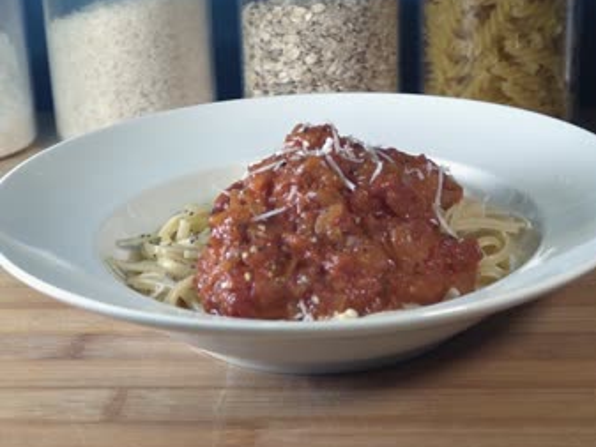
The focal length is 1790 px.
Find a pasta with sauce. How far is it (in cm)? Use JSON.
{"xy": [193, 234], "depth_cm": 79.6}
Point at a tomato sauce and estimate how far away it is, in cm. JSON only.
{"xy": [335, 232], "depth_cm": 71.7}
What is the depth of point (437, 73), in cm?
98.3
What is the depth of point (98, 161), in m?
0.797
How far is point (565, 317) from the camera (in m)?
0.748
